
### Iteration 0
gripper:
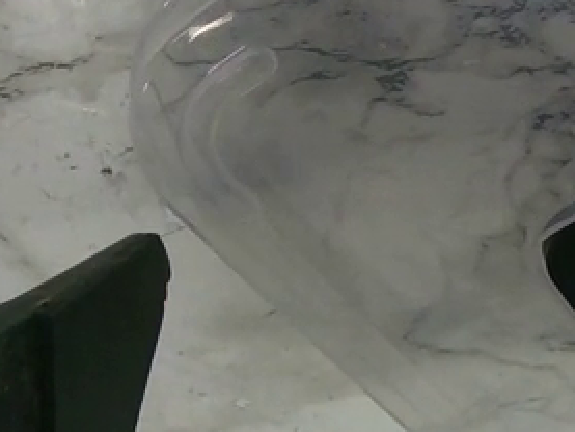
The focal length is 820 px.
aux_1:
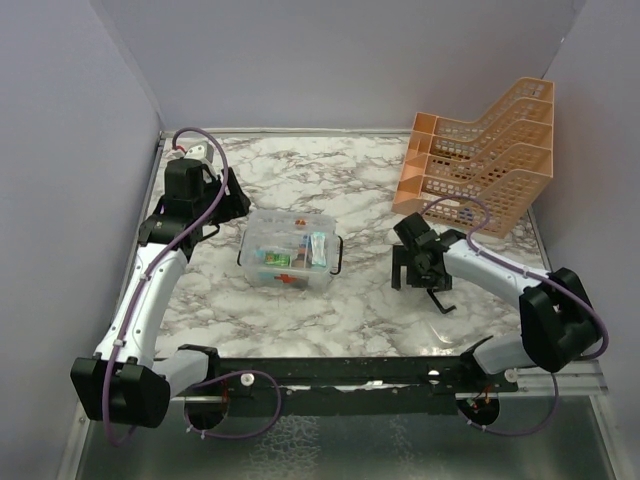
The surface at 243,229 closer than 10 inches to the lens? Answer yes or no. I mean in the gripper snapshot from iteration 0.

yes

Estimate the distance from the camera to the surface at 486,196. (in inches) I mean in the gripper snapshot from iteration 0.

6.4 inches, roughly.


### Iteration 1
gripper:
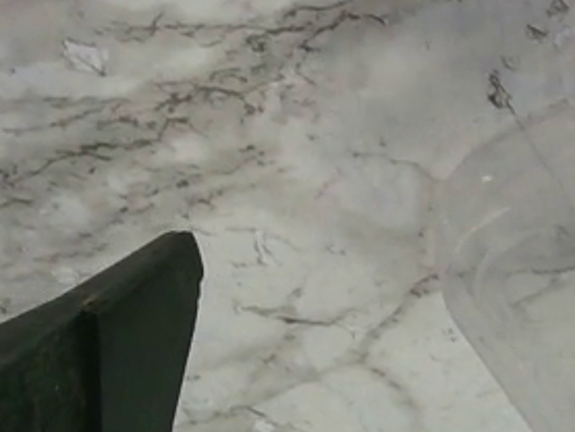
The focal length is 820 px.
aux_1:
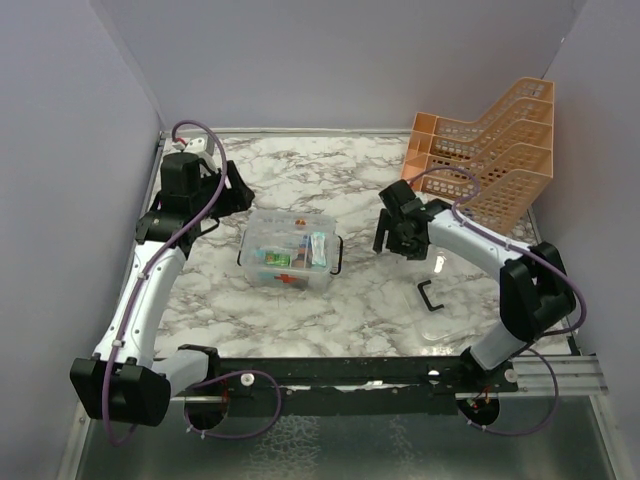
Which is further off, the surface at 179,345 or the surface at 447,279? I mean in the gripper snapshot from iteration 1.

My answer is the surface at 447,279.


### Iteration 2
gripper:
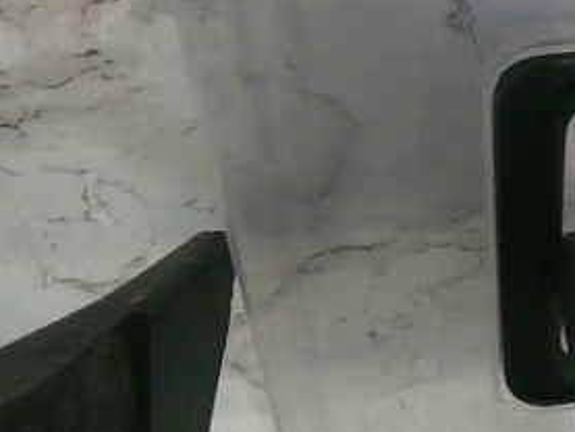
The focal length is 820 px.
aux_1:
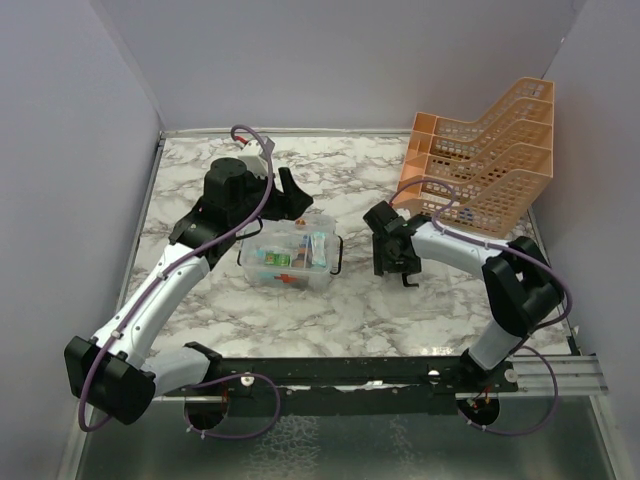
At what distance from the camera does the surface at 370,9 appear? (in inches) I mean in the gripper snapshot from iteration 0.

Looks like 5.6 inches.

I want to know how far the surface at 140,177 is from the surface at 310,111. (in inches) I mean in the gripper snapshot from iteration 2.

The distance is about 1.4 inches.

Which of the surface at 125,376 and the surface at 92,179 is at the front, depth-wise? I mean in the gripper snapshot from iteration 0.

Looks like the surface at 125,376.

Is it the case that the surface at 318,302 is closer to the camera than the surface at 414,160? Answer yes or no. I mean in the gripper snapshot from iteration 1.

no

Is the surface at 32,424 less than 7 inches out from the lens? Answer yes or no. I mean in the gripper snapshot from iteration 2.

yes

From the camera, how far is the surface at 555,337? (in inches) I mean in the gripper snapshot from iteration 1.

I'd say 8.5 inches.

